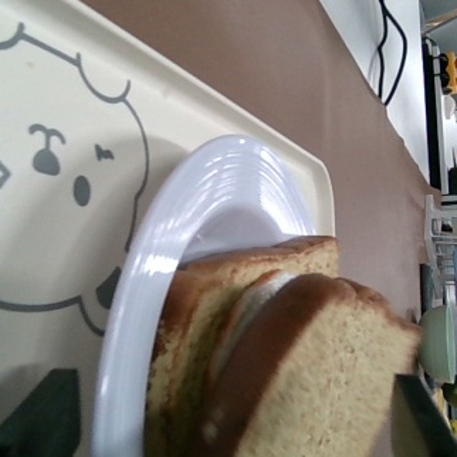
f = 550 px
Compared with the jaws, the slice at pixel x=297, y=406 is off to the right.
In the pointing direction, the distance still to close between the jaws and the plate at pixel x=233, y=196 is 8.3cm.
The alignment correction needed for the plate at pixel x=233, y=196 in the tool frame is 0.6cm to the left and 5.5cm up.
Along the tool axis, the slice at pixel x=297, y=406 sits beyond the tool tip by 2.3cm.
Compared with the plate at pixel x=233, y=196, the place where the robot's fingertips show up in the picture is lower.
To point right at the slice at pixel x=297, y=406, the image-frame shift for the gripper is down.
